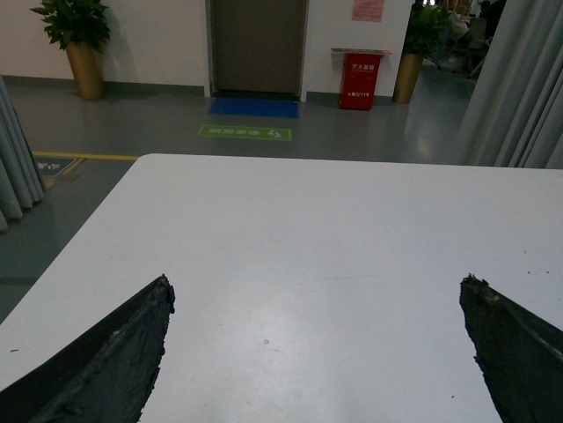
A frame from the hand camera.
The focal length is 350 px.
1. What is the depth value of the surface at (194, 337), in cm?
32.9
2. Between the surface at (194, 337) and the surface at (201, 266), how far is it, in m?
0.109
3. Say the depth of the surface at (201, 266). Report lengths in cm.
42.2
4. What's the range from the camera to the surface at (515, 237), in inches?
20.0
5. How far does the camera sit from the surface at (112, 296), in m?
0.373
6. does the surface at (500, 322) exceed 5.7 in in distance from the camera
No
